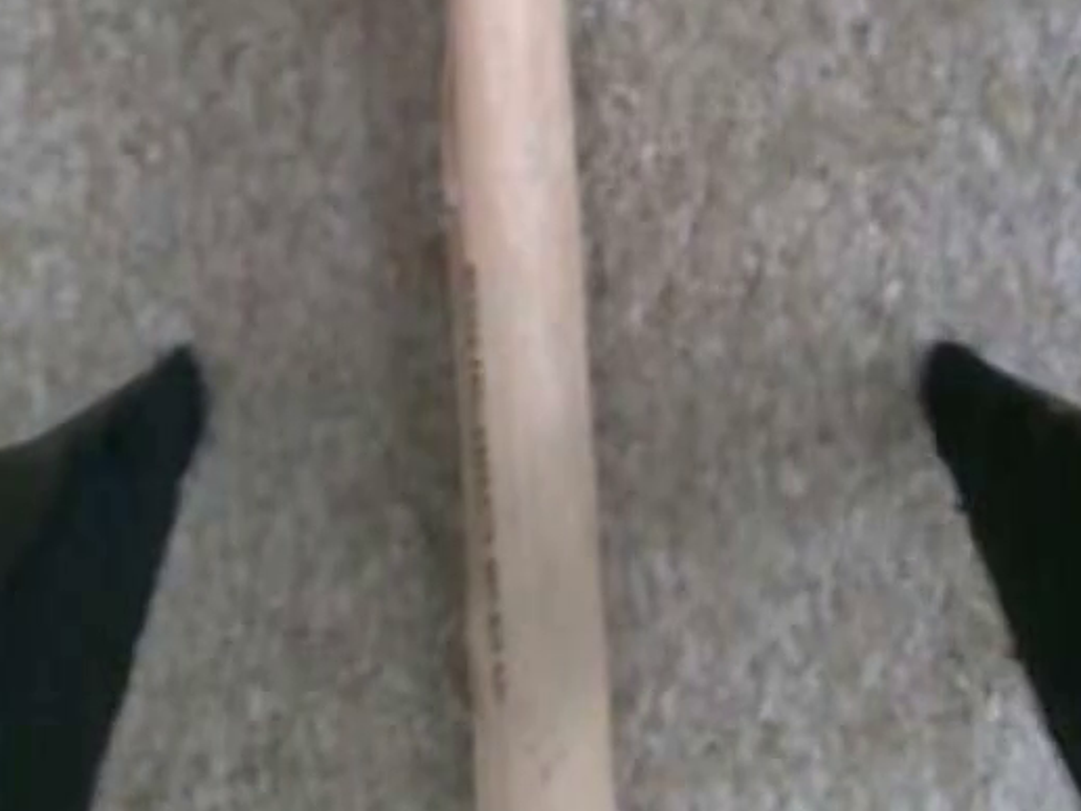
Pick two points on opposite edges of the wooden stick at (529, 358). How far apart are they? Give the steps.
Physical size: about 1.4 cm
Edge pixels: (459, 363), (586, 355)
Size in pixels = sqrt((586 - 459)^2 + (363 - 355)^2) = 127 px
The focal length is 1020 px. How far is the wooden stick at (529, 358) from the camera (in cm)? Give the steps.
Depth = focal length * physical size / size in pixels = 1020 * 1.4 / 127 = 11.2 cm
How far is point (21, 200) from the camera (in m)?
0.12
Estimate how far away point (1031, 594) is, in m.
0.11
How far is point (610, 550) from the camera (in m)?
0.12
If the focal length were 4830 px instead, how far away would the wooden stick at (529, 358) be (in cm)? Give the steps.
Depth = focal length * physical size / size in pixels = 4830 * 1.4 / 127 = 53.2 cm
